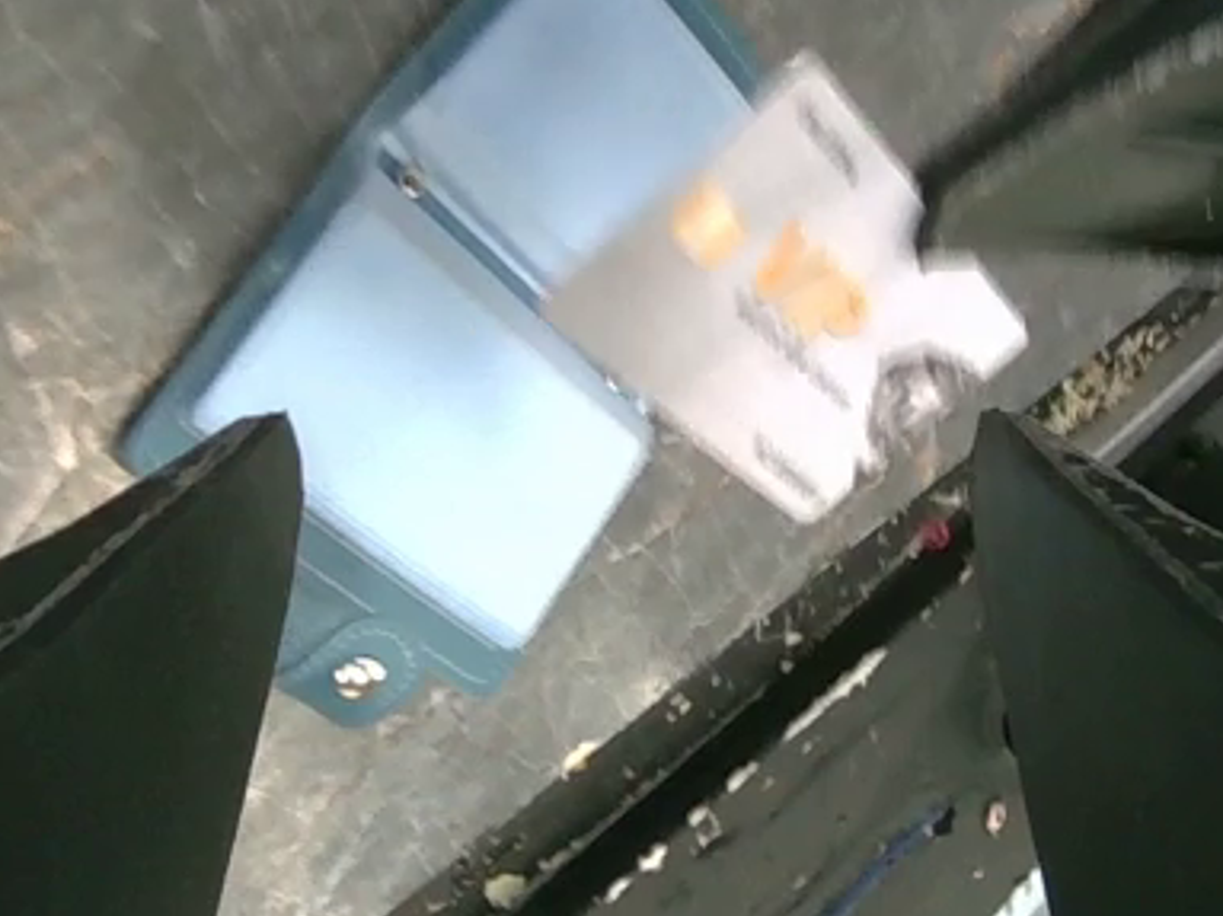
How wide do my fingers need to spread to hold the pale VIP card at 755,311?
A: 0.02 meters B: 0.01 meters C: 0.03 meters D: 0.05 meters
D
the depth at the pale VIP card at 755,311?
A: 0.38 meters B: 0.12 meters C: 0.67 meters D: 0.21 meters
D
